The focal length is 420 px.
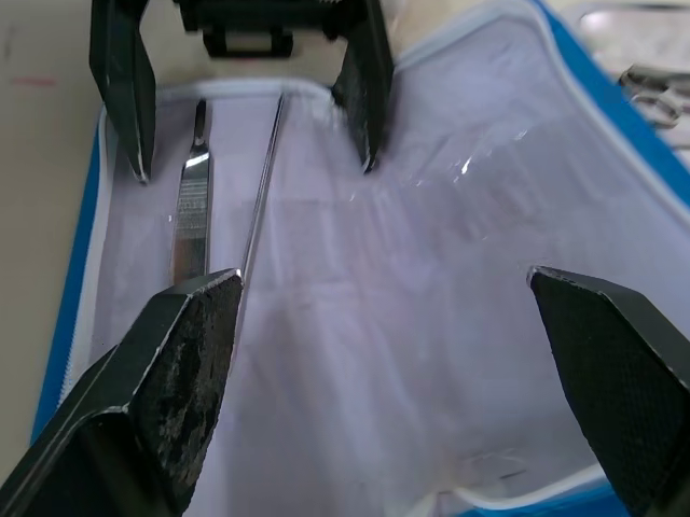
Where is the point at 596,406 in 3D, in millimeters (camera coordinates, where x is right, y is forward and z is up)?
(45, 75, -27)

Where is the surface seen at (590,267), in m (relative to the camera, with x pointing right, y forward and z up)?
(0.074, 0.127, -0.004)

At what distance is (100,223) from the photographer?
0.124 metres

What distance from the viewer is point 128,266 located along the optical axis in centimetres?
11.9

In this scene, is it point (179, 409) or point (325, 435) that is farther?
point (325, 435)

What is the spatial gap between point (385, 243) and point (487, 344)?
1.67 inches

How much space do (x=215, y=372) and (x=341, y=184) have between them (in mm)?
79

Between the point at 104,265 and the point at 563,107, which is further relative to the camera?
the point at 563,107

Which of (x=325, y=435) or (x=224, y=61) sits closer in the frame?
(x=325, y=435)

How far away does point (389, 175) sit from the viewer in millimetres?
148

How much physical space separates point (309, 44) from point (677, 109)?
18.7cm

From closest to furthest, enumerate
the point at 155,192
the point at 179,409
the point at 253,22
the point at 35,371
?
the point at 179,409, the point at 35,371, the point at 155,192, the point at 253,22

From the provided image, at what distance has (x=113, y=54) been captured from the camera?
0.131 m

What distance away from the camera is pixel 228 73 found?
0.549 ft

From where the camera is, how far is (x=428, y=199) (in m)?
0.143

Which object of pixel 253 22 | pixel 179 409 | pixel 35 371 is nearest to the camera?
pixel 179 409

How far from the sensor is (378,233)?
0.135 m

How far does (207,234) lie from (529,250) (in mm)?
100

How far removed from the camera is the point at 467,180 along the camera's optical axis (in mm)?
145

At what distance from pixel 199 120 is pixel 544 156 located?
12.3cm

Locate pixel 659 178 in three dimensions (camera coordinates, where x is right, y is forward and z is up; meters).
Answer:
(0.102, 0.134, 0.025)

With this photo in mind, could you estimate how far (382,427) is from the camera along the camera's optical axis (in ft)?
0.342

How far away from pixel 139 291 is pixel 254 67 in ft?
0.344
